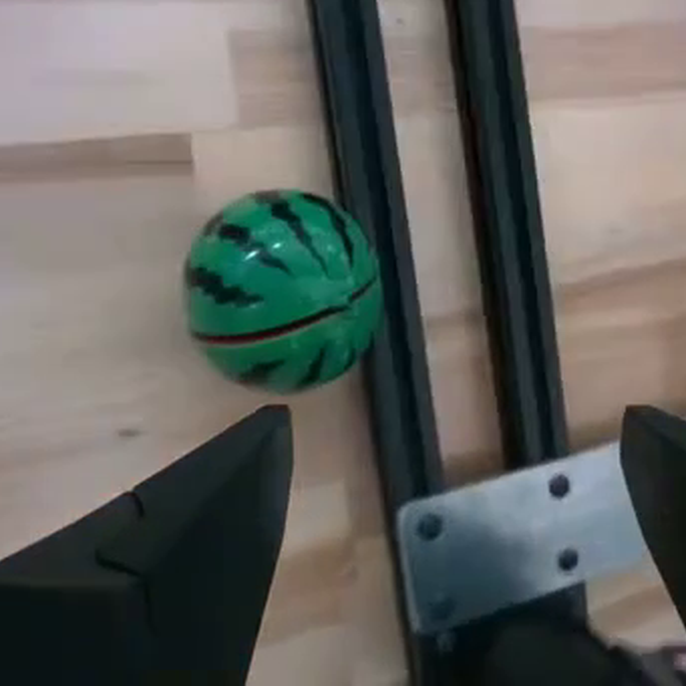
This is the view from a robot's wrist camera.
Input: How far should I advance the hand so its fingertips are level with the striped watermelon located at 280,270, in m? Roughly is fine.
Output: 0.08 metres.
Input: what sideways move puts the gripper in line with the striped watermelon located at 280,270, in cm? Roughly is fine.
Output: 5 centimetres to the left.
